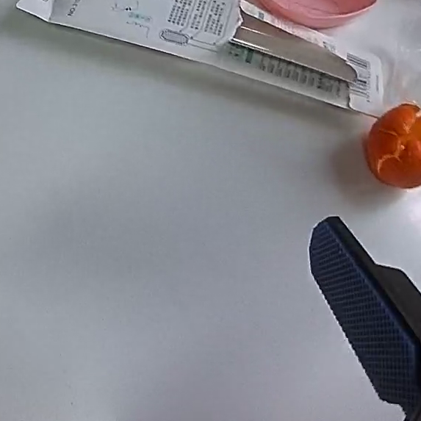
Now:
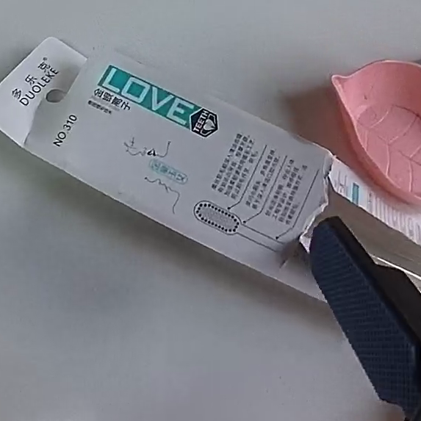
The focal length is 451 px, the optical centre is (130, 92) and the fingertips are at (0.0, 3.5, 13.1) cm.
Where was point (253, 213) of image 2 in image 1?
[196, 32]
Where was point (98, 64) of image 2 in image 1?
out of view
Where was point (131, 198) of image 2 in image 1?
[120, 35]
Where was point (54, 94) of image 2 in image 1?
out of view
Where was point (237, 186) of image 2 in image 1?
[183, 18]
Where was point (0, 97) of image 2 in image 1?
out of view
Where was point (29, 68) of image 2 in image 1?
out of view
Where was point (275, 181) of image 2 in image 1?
[206, 13]
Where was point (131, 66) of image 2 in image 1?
out of view
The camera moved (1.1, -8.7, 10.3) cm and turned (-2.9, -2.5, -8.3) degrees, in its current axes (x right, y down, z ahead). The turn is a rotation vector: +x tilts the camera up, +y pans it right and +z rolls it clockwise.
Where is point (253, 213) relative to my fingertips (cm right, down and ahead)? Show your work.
Same point in image 1: (196, 32)
Lens distortion: large, but it mostly cancels out here
With the camera's turn undone = (196, 32) rotated by (2.9, 2.5, 8.3) degrees = (227, 20)
Disparity in y = 20 - 213 = -193 px
Pixels from centre = 20 - 92 = -72 px
Depth = (focal length * move down - pixels from centre * move ahead) / disparity = (451 * (-8.7) - (-72) * 10.3) / (-193) = (-3923.7 - (-741.6)) / (-193) = -3182.1 / (-193) = 16.5 cm
Right of the camera: about 4.8 cm
Down from the camera: about 4.7 cm
Offset = (right, down, depth) - fingertips = (4.8, 4.7, 16.5) - (0.0, 3.5, 13.1) = (4.8, 1.2, 3.4) cm
Between the fingers? no
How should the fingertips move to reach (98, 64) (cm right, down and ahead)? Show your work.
Same point in image 1: out of view, so can't triangulate
Estimated depth: about 18.5 cm
Right of the camera = (x - centre x) * depth / focal length = (98 - 130) * 18.5 / 451 = -1.3 cm
Down from the camera = (y - centre y) * depth / focal length = (64 - 92) * 18.5 / 451 = -1.1 cm
Offset = (right, down, depth) - fingertips = (-1.3, -1.1, 18.5) - (0.0, 3.5, 13.1) = (-1.3, -4.6, 5.4) cm
Between the fingers? no
